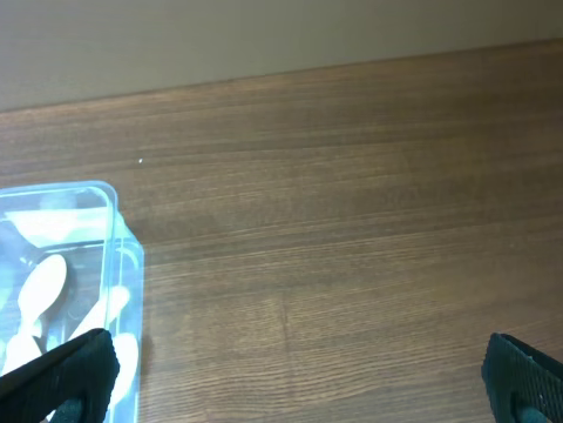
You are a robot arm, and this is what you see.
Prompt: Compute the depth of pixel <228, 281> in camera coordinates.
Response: 14.7 in

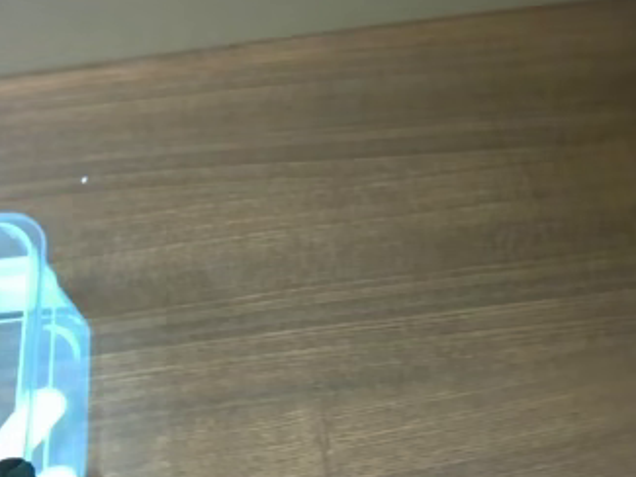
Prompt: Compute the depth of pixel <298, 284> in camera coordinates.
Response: 15.7 in

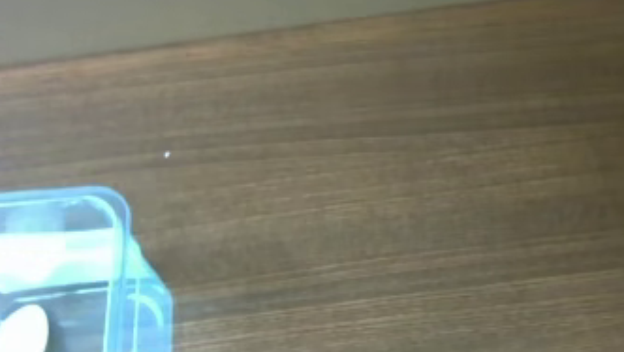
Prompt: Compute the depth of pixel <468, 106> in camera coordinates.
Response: 17.8 in

